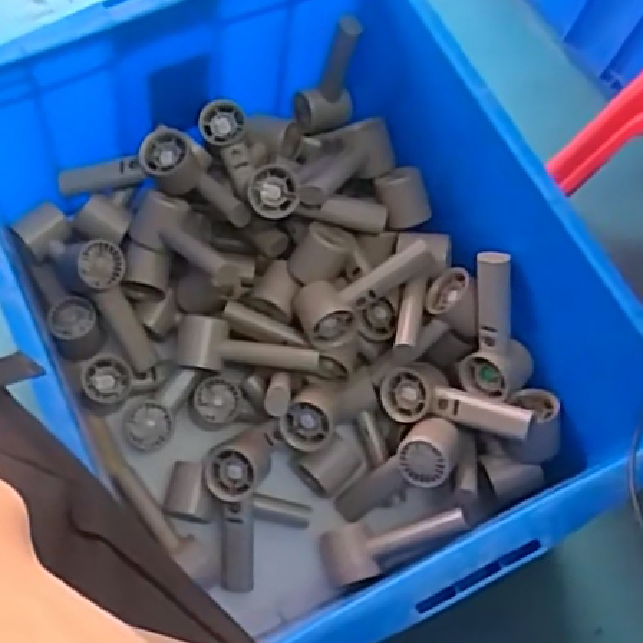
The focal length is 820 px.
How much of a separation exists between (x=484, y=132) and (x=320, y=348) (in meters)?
0.274

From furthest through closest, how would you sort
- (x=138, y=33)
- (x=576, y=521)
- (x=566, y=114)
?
(x=566, y=114), (x=138, y=33), (x=576, y=521)

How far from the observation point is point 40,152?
85.5 cm

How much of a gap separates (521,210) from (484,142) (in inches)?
3.05

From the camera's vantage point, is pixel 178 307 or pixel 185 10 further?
pixel 178 307

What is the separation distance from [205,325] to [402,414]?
228 millimetres

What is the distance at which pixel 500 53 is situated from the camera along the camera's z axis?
1.178m

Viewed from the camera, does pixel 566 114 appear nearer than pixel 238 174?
No

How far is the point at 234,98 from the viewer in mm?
943

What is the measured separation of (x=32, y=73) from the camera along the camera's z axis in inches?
29.43

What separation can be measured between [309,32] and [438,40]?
0.164 meters

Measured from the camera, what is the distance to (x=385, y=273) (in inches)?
34.16

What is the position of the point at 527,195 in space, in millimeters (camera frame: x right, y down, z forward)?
(190, -117, 777)

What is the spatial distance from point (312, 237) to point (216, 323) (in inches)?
5.41

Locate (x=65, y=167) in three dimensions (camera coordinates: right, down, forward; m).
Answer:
(-0.288, -0.173, 0.894)

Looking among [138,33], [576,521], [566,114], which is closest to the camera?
[576,521]

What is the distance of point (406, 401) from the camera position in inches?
34.60

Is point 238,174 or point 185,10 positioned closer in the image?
point 185,10

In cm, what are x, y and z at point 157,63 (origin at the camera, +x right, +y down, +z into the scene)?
(-16.9, -26.6, 82.5)

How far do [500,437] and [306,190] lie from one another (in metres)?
0.323

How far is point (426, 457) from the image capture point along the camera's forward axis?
830 millimetres

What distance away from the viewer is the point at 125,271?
863mm

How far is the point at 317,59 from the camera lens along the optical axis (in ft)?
3.109
